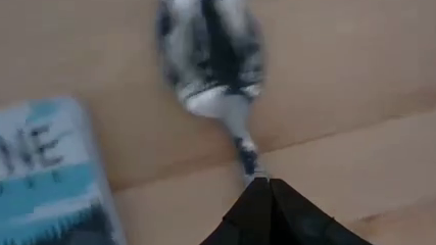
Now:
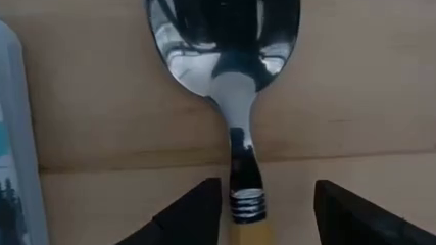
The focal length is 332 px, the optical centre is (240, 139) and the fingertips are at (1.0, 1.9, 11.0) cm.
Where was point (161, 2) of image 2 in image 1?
[172, 65]
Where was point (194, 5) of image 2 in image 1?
[195, 61]
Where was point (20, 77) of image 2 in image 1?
[92, 130]
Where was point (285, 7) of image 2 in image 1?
[251, 47]
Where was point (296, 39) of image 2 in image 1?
[267, 64]
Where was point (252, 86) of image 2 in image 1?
[244, 102]
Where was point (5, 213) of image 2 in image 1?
[99, 221]
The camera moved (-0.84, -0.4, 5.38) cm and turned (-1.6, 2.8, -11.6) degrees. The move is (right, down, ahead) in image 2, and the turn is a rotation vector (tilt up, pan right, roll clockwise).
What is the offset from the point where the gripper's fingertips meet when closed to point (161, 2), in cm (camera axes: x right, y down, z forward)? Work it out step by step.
Match in image 1: (172, 65)
Lens distortion: small
Without the rotation = (172, 65) rotated by (1.6, -2.8, 11.6) degrees = (172, 40)
Shift in y = 40 − 2 = 38 px
Pixels from centre = 40 − 139 = -99 px
Depth = (focal length × move down − pixels from centre × move ahead) / shift = (332 × (-0.4) − (-99) × 5.38) / 38 = (-132.8 − (-532.62)) / 38 = 399.82 / 38 = 10.5 cm
Right of the camera = (x − centre x) × depth / focal length = (161 − 240) × 10.5 / 332 = -2.5 cm
Down from the camera = (y − centre y) × depth / focal length = (2 − 139) × 10.5 / 332 = -4.3 cm
From the fingertips = (right, down, depth) − fingertips = (-2.5, -4.3, 10.5) − (1.0, 1.9, 11.0) = (-3.5, -6.2, -0.5) cm
Between the fingers? no
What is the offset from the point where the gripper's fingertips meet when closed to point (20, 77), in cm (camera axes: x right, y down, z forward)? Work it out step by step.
Match in image 1: (92, 130)
Lens distortion: small
Without the rotation = (92, 130) rotated by (1.6, -2.8, 11.6) degrees = (78, 88)
Shift in x = 78 − 20 = 58 px
Pixels from centre = 78 − 240 = -162 px
Depth = (focal length × move right − pixels from centre × move ahead) / shift = (332 × (-0.84) − (-162) × 5.38) / 58 = (-278.88 − (-871.56)) / 58 = 592.68 / 58 = 10.2 cm
Right of the camera = (x − centre x) × depth / focal length = (20 − 240) × 10.2 / 332 = -6.8 cm
Down from the camera = (y − centre y) × depth / focal length = (77 − 139) × 10.2 / 332 = -1.9 cm
From the fingertips = (right, down, depth) − fingertips = (-6.8, -1.9, 10.2) − (1.0, 1.9, 11.0) = (-7.8, -3.8, -0.8) cm
Between the fingers? no
